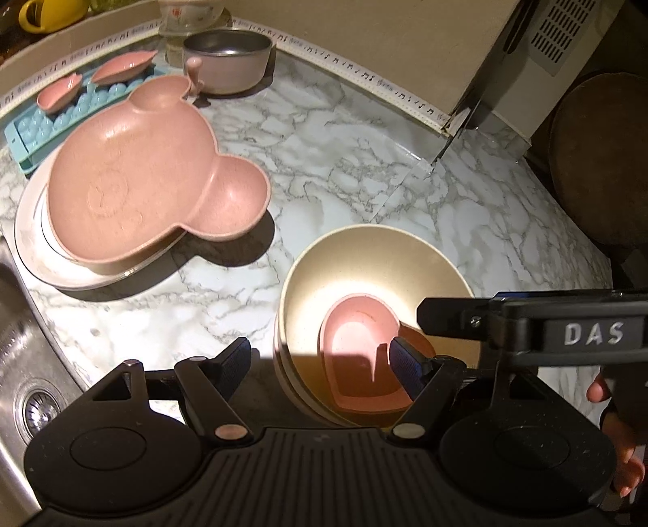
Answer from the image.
Prompt: What depth does the camera see the grey metal-lined bowl seen at (227, 57) at?
Response: 28.3 centimetres

Prompt: Kindly provide the distance between the marble counter seen at (365, 170) and the pink heart-shaped dish seen at (357, 345).
Response: 23.4 centimetres

Prompt: Which one's nearer, the pink bear-shaped plate seen at (138, 174) or the point at (449, 144)?
Response: the pink bear-shaped plate seen at (138, 174)

